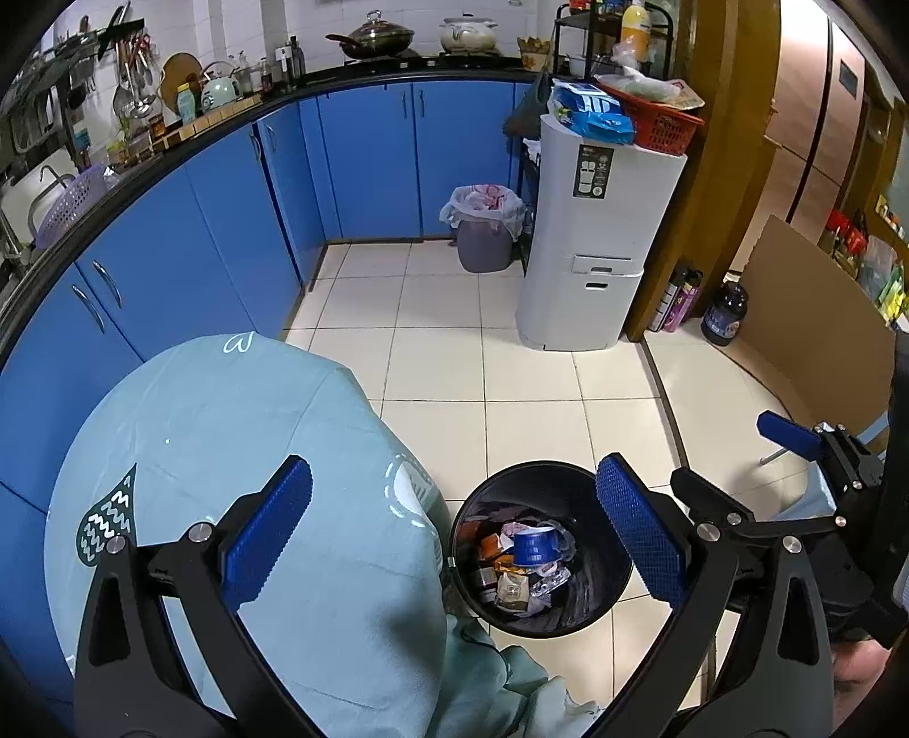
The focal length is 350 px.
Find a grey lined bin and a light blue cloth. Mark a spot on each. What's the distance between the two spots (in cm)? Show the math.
Grey lined bin: pixel (486, 239), depth: about 125.9 cm
Light blue cloth: pixel (228, 455), depth: about 26.9 cm
Offset in the image plane: about 64.9 cm
Depth offset = 125.9 - 26.9 = 99.0 cm
Straight-line distance = sqrt(offset in the image plane^2 + depth offset^2) = sqrt(64.9^2 + 99.0^2) = 118.4 cm
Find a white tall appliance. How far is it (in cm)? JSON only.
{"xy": [603, 244], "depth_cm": 81.3}
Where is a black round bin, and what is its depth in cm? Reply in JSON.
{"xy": [597, 613], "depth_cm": 29.2}
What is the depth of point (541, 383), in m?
1.049
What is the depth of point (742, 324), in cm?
105.1
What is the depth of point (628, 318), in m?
1.128
